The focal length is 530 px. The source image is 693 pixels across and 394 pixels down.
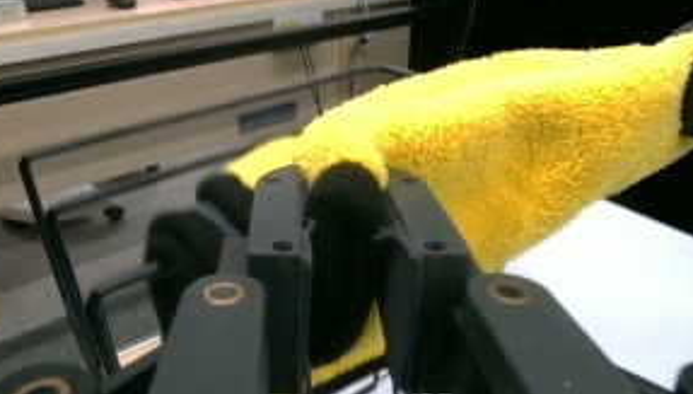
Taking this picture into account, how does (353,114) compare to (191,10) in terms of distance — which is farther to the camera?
(191,10)

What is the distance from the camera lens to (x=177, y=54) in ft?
3.274

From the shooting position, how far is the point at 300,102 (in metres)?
1.676

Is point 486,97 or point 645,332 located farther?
point 645,332

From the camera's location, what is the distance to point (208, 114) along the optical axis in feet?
4.826

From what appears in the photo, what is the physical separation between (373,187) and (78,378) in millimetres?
54

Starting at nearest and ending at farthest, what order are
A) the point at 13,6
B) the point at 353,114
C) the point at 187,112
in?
the point at 353,114, the point at 13,6, the point at 187,112

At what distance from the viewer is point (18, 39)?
1046 millimetres

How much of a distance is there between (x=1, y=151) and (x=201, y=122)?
52.4cm

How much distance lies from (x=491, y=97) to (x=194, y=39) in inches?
52.39

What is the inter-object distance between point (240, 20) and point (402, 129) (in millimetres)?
1385

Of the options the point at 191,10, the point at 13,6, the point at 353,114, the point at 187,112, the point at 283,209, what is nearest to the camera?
the point at 283,209

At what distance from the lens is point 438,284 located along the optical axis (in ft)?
0.248

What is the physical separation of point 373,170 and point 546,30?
157.7cm

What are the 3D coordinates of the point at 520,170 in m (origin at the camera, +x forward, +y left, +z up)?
(0.126, -0.039, 0.006)

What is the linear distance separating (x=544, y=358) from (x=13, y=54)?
1.275 m

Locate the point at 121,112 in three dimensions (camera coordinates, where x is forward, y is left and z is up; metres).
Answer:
(1.308, 0.589, 0.222)

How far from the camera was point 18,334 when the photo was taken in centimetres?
126.3

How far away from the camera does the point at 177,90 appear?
4.533 feet

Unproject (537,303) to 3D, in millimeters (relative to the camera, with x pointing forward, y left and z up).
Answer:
(70, -24, -13)

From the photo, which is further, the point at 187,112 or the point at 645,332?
the point at 187,112

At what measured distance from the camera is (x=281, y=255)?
0.245ft

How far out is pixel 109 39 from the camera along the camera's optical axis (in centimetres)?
116.8
